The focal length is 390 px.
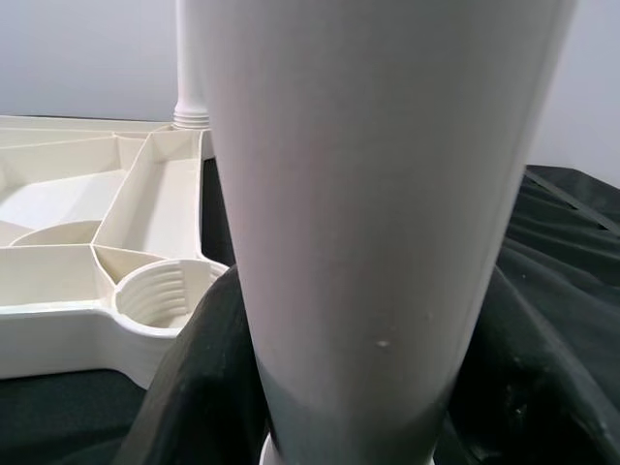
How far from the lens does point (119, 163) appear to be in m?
0.38

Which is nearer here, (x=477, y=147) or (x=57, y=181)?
(x=477, y=147)

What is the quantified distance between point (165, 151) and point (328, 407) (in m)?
0.41

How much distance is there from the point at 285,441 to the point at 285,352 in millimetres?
21

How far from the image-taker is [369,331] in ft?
0.17

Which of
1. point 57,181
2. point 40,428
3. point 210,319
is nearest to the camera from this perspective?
point 210,319

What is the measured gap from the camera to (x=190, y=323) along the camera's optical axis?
6.3 centimetres

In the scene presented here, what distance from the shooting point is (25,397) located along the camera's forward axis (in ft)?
0.51

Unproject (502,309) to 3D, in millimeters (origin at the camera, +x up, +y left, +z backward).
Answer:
(-13, -30, -61)

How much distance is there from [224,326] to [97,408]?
0.13 meters

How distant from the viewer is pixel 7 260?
175mm

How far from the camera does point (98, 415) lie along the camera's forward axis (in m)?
0.15

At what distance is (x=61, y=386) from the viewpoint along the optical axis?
6.38 inches

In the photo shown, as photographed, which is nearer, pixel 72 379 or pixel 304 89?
pixel 304 89

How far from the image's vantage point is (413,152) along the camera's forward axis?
0.155 feet

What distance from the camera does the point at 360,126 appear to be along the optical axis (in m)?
0.05

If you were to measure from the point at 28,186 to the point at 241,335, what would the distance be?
35.3 centimetres

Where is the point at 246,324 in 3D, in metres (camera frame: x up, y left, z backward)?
(-0.015, 0.010, -0.062)

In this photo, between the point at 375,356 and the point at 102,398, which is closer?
the point at 375,356

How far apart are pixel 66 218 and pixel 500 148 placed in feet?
1.00

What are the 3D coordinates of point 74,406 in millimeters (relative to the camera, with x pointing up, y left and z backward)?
(-71, 94, -155)

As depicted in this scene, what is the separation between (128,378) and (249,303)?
14.1 centimetres

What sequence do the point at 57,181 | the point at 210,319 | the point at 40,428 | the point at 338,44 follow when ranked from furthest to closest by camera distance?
the point at 57,181
the point at 40,428
the point at 210,319
the point at 338,44
